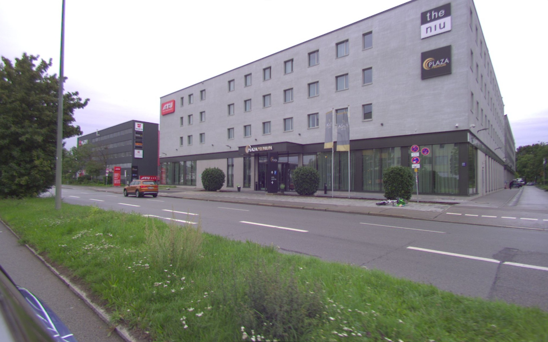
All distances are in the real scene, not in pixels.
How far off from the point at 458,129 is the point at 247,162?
22.4m

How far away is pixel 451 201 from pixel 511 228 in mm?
9699

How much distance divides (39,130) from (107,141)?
175 ft

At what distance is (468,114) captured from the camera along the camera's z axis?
19.9 m

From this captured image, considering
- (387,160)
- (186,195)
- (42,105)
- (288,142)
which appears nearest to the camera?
(42,105)

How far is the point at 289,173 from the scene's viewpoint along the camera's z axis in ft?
101

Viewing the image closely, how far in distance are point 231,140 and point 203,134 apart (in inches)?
246

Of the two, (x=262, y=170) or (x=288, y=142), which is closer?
(x=288, y=142)

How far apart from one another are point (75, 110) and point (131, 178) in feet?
127

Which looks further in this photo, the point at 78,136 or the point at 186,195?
the point at 186,195

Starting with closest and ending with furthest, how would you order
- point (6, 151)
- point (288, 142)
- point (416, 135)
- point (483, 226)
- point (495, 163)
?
point (483, 226)
point (6, 151)
point (416, 135)
point (288, 142)
point (495, 163)

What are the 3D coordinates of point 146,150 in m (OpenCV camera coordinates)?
(-24.27, -3.86, 56.11)

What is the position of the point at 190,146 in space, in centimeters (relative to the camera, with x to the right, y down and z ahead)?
(-1213, -345, 4347)

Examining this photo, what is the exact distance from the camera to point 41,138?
49.7 feet

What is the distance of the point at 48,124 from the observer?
647 inches

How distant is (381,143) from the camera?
23986 millimetres

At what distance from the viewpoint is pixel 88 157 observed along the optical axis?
60.5 metres

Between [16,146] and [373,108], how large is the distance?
2468 centimetres

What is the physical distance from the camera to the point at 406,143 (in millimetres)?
22703

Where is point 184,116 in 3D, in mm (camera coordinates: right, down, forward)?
(-13382, -8121, 44883)

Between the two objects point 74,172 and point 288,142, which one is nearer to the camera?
point 288,142

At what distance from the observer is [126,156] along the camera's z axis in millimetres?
56016

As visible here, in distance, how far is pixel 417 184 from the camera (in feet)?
55.3
